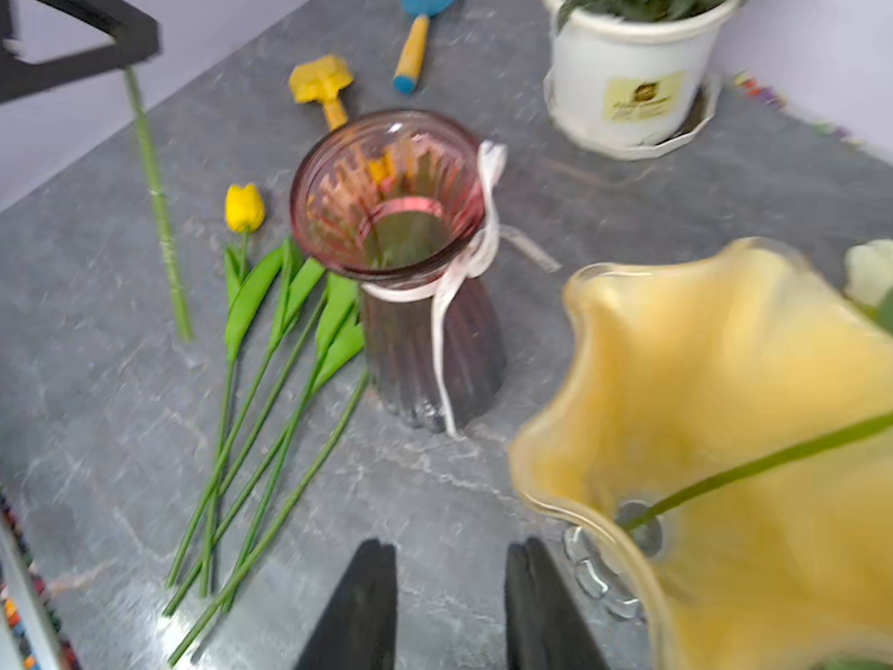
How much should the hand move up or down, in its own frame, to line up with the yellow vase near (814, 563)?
Down 10.1cm.

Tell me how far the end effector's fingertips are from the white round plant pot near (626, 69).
About 43.4cm.

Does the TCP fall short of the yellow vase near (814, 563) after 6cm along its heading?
Yep.

